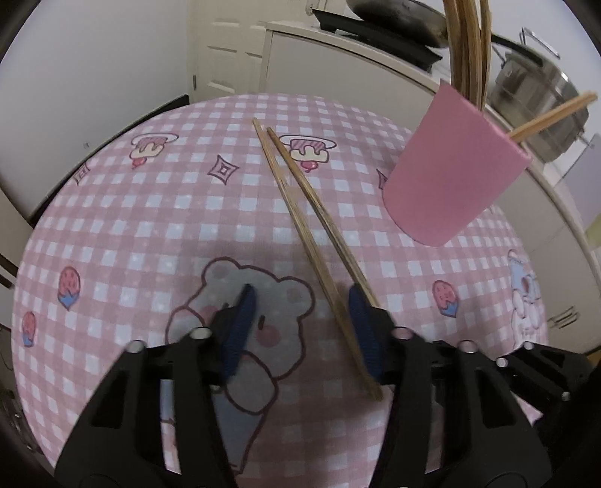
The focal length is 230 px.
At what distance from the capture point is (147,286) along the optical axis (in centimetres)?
11.3

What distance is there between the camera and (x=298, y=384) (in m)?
0.10

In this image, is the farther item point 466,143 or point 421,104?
point 421,104

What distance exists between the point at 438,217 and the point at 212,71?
1.45 metres

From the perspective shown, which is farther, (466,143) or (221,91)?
(221,91)

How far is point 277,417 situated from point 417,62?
527 millimetres

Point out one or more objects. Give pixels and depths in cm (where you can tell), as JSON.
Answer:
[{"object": "pink checked tablecloth", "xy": [113, 210], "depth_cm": 13.2}, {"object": "cup", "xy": [451, 176], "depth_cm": 11.9}, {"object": "white counter", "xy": [338, 56], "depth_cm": 33.5}, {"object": "steel pot", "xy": [537, 98]}]

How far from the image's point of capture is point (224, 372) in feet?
0.21

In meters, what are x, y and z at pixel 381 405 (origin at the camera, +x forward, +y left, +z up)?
(0.100, -0.045, -0.100)

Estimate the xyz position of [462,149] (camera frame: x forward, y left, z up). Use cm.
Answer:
(10.4, -9.2, 4.7)

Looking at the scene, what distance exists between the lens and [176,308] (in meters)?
0.11

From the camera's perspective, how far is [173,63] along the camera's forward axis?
99.9cm

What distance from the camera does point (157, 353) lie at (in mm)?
64

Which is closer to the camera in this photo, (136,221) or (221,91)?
(136,221)

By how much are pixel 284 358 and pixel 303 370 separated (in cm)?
1.2

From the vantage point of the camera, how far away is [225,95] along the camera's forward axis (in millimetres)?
1155

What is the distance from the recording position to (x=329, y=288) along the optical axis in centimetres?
13.5

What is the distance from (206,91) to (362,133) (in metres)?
1.42
